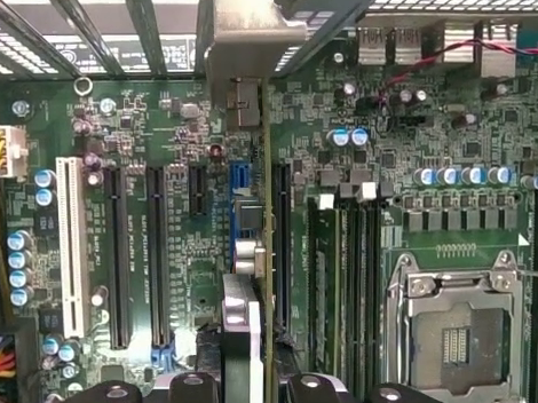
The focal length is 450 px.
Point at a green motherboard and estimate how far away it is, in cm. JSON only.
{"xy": [163, 223], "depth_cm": 22.6}
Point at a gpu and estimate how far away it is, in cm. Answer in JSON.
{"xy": [242, 382], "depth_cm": 12.8}
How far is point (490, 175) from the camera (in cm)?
23.5
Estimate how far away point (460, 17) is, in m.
0.196
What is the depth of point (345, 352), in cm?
23.6
